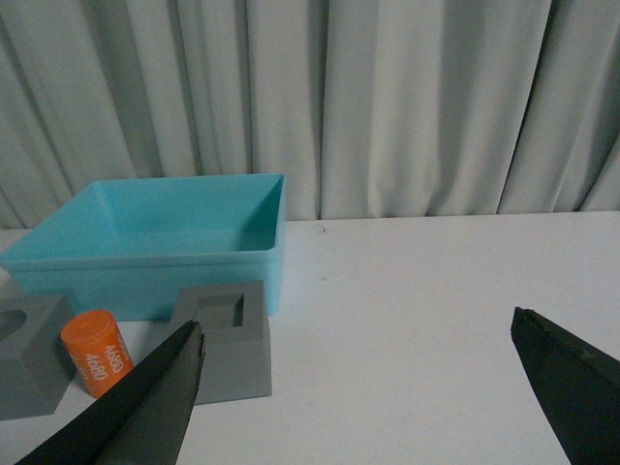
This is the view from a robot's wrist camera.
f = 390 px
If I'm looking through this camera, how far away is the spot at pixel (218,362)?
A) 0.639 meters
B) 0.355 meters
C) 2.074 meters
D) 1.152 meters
B) 0.355 meters

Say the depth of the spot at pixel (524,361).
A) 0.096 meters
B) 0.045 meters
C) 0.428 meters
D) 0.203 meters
A) 0.096 meters

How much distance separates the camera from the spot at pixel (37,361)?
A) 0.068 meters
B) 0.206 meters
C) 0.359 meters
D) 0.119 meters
C) 0.359 meters

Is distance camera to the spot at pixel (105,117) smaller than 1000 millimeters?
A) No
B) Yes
B) Yes

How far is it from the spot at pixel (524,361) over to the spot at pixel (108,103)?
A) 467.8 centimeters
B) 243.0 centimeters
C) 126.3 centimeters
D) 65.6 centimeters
D) 65.6 centimeters

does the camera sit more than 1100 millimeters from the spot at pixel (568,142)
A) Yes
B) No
B) No

